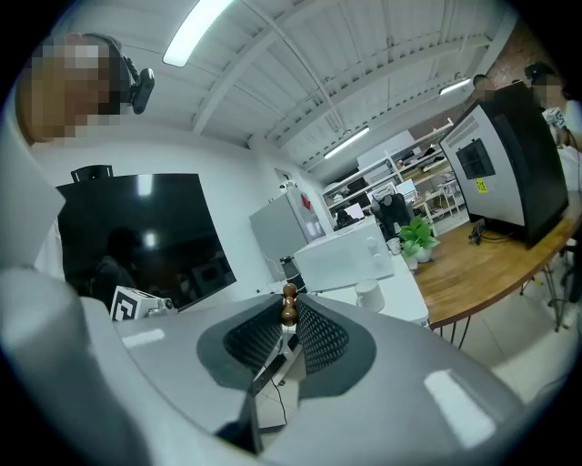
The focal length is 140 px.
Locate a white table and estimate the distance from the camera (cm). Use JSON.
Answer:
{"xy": [400, 295], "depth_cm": 37.7}

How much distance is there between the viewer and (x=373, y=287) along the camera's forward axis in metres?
0.382

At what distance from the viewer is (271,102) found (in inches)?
60.41

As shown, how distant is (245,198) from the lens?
155.5cm

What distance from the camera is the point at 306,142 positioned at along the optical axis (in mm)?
2811

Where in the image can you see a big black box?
(506, 155)

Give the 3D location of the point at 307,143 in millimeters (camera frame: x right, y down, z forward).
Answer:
(378, -2003, 2859)

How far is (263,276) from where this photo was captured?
1.332 m

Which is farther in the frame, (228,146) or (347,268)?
(228,146)

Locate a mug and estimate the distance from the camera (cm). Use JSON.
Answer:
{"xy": [369, 295], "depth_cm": 37.4}

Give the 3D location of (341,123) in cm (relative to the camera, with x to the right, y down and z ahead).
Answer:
(105.4, -225.2, 237.9)

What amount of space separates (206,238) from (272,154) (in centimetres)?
194.6

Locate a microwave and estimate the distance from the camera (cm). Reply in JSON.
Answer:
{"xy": [344, 254], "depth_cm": 60.4}

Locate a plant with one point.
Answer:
(417, 235)

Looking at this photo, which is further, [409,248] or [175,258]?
[175,258]

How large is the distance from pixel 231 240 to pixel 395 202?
201.5 cm

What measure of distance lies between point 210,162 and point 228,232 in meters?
0.862

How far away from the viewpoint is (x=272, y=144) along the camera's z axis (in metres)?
2.256

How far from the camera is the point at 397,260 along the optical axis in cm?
59.7

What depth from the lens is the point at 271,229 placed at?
131.9 cm

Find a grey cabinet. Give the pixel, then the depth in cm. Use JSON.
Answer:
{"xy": [274, 227], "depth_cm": 129.8}

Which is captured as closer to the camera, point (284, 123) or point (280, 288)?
point (280, 288)

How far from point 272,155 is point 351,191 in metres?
3.436
